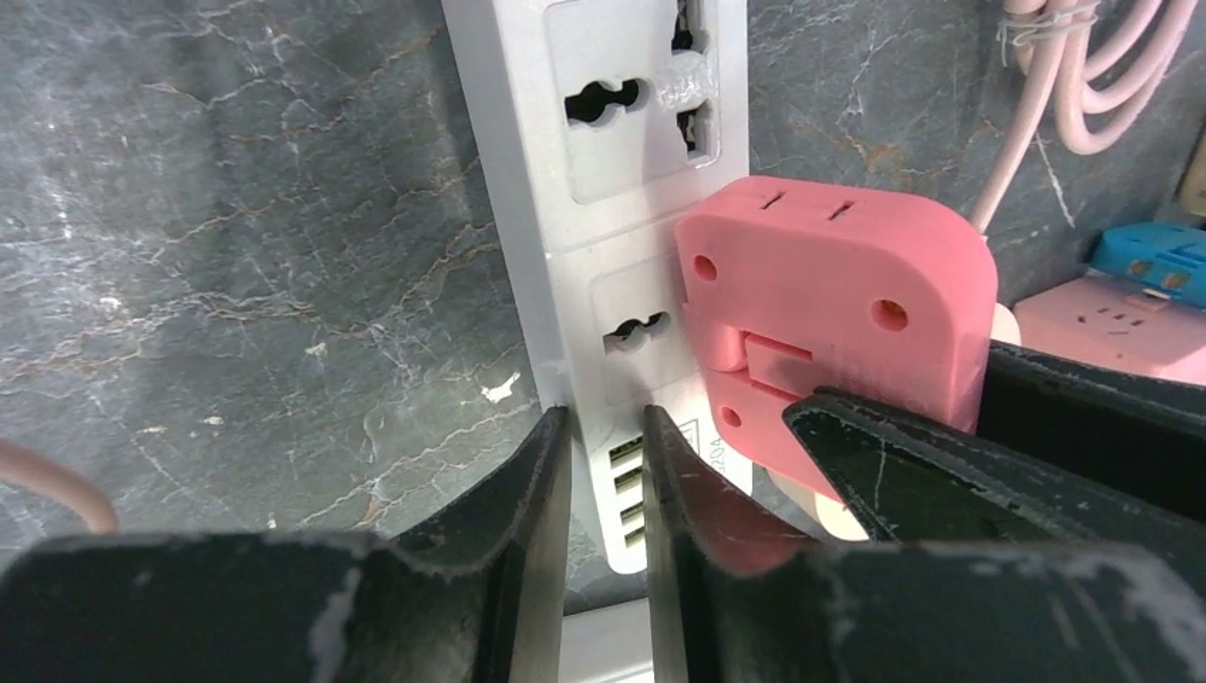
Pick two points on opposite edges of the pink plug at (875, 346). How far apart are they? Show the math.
Real size: about 5.4 cm
Endpoints: (688, 323), (985, 360)
Size in the image = sqrt((985 - 688)^2 + (360 - 323)^2) = 299 px
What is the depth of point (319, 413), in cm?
14.3
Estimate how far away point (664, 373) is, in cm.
14.5
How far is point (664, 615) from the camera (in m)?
0.084
